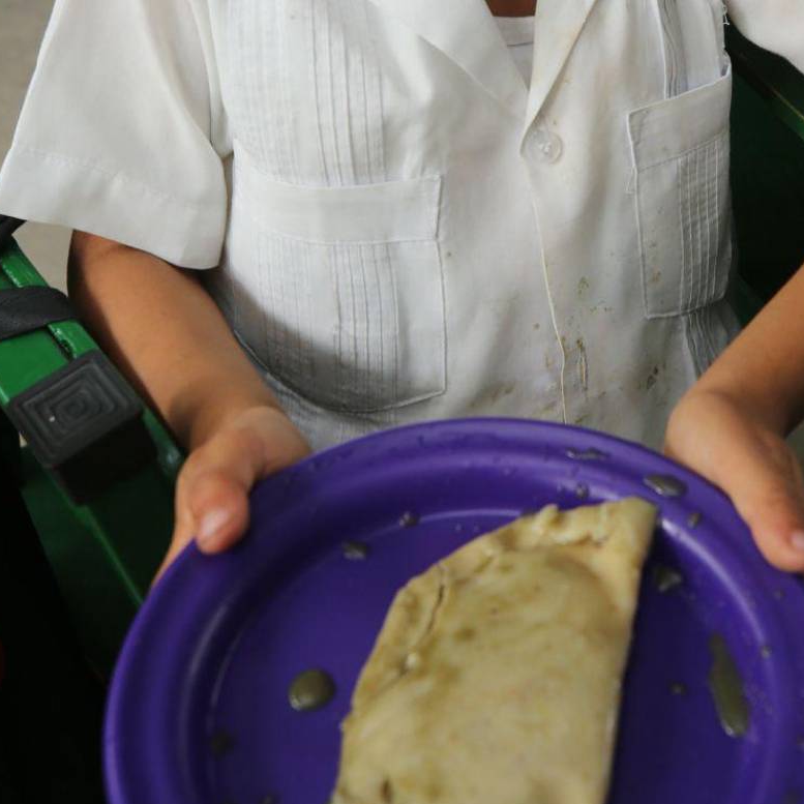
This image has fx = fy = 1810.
Prompt: Give the 3D distance separating the spot at (164, 616) and the shirt pocket @ (338, 289). In mm, please. A rough figure will do.
Response: 187 mm.

Prompt: Give the 3D distance separating the folded tortilla @ (498, 725) and the spot at (201, 616). In mm, please. A rough figure will do.
Response: 108 mm.

Prompt: Give the 3D distance separating the spot at (690, 226) and the spot at (279, 730). In mm, please. A rough figure will do.
Response: 303 mm.

Prompt: What's the depth of the folded tortilla in this frame? In mm, please. A rough figure will do.
Response: 610 mm.

Prompt: Determine whether the spot at (690, 226) is located at a distance greater than 500 mm from the camera. Yes or no?
Response: Yes.

Prompt: How far away from the viewer does the shirt pocket @ (338, 289) sit? In mm, please. A rough figure will do.
Response: 745 mm.

Prompt: How far back from the lens is the spot at (279, 730)? In mm, please. A rough figure will do.
Response: 610 mm.

Prompt: The spot at (201, 616): more than 250 mm from the lens or not? Yes or no?
Response: Yes.

